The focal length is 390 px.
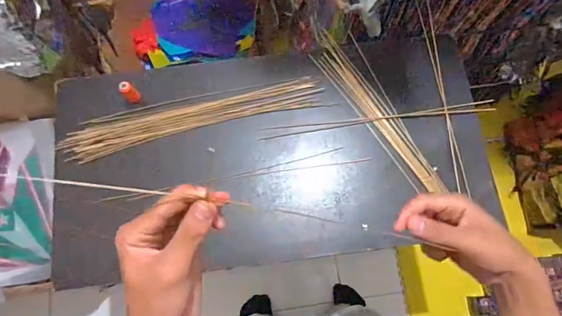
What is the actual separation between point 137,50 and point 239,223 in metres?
0.98

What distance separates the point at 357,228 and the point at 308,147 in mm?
173

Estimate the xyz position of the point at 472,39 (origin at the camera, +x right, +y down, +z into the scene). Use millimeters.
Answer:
(504, -310, 1033)

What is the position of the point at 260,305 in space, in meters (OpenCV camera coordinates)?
(-0.068, 0.498, 1.332)

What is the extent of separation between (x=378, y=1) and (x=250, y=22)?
2.256ft

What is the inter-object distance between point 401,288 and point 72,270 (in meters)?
1.05

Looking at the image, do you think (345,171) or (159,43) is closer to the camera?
(345,171)

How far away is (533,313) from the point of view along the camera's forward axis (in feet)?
1.26

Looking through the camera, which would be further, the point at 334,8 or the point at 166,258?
the point at 334,8

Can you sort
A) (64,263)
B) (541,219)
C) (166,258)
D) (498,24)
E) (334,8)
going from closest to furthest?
(166,258), (64,263), (334,8), (498,24), (541,219)

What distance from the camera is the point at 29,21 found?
77.6 cm

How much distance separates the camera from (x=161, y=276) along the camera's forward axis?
0.30m

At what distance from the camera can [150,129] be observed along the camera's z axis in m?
0.75

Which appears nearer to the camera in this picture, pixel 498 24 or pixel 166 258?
pixel 166 258

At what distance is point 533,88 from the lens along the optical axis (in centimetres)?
136.1

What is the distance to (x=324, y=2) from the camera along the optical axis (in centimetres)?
92.9

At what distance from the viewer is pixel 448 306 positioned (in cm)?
127.7

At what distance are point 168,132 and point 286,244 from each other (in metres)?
0.31

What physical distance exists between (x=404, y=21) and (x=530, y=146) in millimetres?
780

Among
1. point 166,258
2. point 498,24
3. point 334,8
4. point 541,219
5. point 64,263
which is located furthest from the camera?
point 541,219

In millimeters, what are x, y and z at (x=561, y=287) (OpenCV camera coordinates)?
(813, 377, 1142)

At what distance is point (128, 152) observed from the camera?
74.2 centimetres

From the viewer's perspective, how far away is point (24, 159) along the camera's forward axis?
100.7 cm
